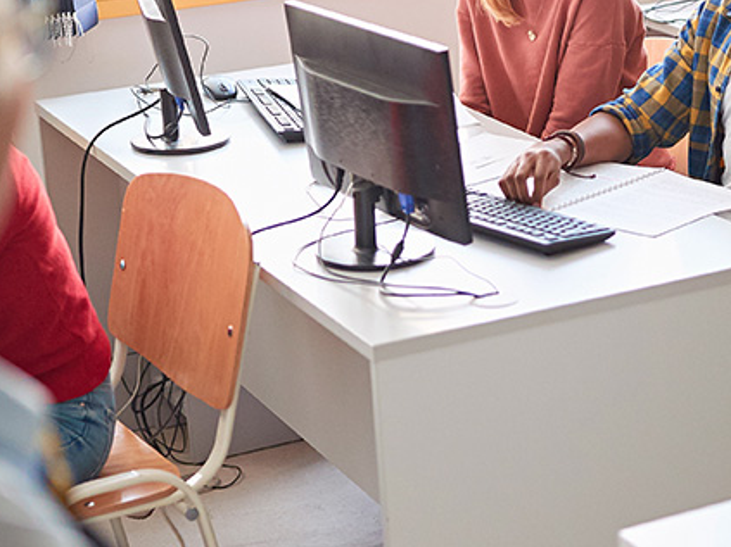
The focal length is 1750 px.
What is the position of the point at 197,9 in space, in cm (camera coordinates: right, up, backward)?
(-37, 59, -398)

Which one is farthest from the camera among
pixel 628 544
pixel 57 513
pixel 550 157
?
pixel 550 157

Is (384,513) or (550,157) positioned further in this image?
(550,157)

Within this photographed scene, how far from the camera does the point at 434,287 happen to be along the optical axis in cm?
249

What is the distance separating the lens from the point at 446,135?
2.39 meters

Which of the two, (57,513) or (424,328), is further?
(424,328)

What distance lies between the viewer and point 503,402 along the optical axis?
2375 mm

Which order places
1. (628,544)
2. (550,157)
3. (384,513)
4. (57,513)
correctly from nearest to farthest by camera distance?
(57,513) < (628,544) < (384,513) < (550,157)

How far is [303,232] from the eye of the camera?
9.21 ft

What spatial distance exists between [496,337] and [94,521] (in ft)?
2.27

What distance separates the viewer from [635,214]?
2694 mm

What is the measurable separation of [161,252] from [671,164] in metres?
1.06

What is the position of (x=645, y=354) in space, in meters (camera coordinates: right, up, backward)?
(0.39, -0.11, -2.43)

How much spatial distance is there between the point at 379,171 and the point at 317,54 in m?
0.25

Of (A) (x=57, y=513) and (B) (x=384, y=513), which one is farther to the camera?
(B) (x=384, y=513)

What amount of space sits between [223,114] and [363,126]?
1086 mm

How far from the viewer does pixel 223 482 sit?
3.63 metres

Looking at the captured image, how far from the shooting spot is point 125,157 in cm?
335

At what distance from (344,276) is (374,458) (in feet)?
0.91

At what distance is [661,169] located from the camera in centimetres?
290

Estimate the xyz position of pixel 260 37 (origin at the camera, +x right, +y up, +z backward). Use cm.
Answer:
(-24, 54, -405)

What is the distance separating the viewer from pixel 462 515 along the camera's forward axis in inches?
94.4

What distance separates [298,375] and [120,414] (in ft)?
3.21
